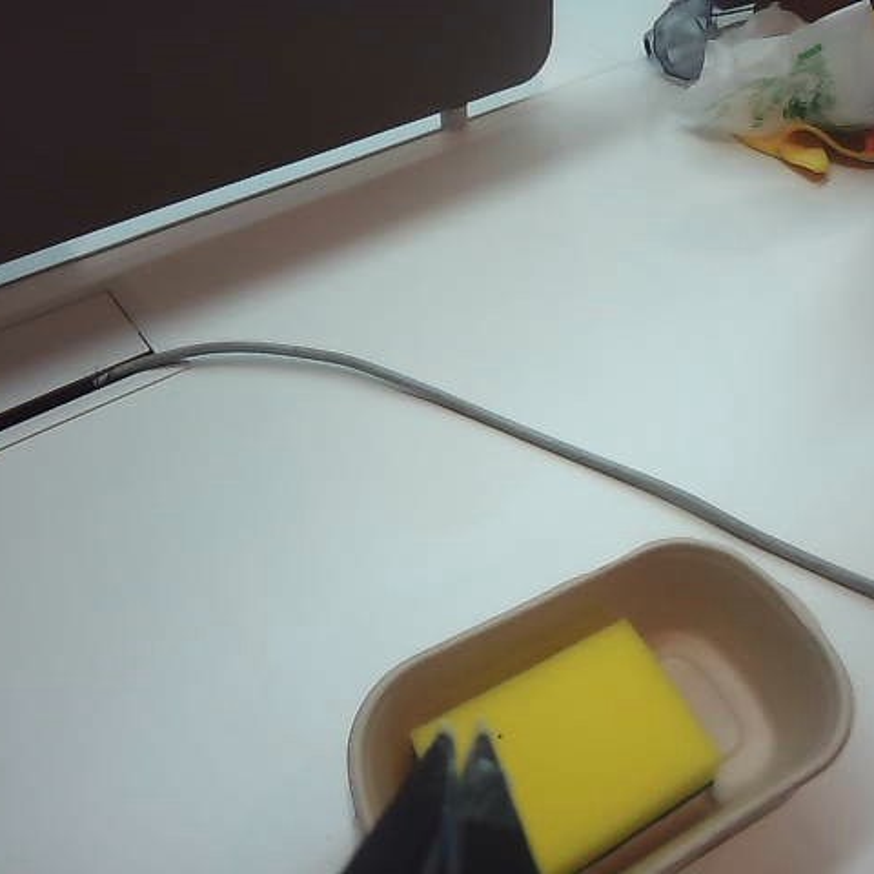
**If you stood beside the camera facing the same way as the lens, which side is the sponge located at <578, 736> on, left or right?**
right

**Which side of the image centre has room free of the sponge located at <578, 736>, right or left?**
left

